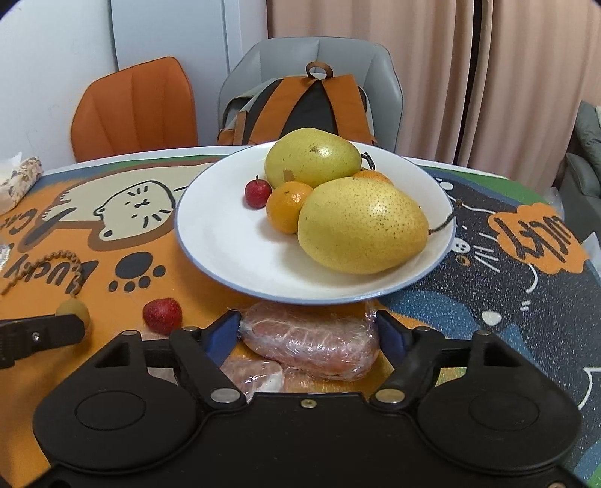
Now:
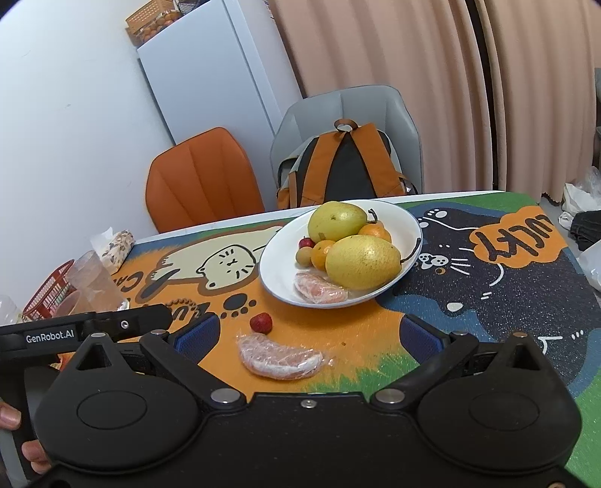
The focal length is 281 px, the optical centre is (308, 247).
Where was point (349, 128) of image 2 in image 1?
[323, 75]
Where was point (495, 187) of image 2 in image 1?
hidden
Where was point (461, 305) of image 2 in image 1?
[499, 316]
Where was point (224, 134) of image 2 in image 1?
[173, 64]
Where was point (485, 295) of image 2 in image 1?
[524, 306]
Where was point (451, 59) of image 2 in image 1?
[440, 46]
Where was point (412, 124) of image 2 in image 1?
[397, 87]
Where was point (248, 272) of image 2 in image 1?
[161, 220]
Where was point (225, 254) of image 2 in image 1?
[136, 192]
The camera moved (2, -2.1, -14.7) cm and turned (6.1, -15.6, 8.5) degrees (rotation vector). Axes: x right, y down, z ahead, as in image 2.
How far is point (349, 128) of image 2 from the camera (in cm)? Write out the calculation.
In image 1: (323, 75)
Lens distortion: too large to triangulate
Depth ≈ 72.6 cm
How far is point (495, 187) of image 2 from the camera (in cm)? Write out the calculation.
In image 1: hidden, so can't triangulate
Depth ≈ 138.7 cm
